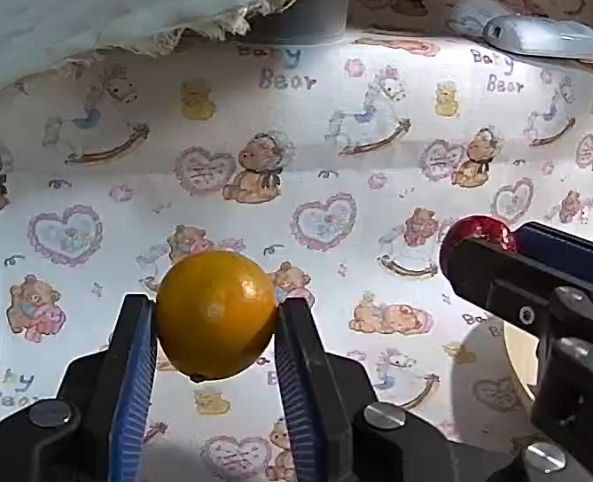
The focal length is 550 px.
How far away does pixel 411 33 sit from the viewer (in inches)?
12.33

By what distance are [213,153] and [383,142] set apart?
3.45 inches

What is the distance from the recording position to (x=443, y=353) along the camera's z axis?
278 millimetres

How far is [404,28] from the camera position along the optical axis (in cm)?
32.7

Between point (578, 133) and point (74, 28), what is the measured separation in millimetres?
311

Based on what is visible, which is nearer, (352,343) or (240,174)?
(240,174)

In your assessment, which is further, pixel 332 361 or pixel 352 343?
pixel 352 343

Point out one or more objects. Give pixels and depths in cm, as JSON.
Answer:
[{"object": "apple", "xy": [484, 230], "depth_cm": 17.0}]

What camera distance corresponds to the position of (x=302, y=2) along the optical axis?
0.805ft

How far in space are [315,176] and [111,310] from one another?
123 mm

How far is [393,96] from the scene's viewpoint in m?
0.262

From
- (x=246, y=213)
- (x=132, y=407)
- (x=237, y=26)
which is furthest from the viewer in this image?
(x=246, y=213)

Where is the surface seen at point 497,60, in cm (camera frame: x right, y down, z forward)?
(11.6, -9.7, 28.0)

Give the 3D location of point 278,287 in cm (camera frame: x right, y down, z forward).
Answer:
(-0.9, 2.5, 29.0)

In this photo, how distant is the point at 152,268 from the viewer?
10.40 inches

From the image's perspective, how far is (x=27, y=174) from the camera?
0.222 metres

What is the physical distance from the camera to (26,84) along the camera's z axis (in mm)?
203
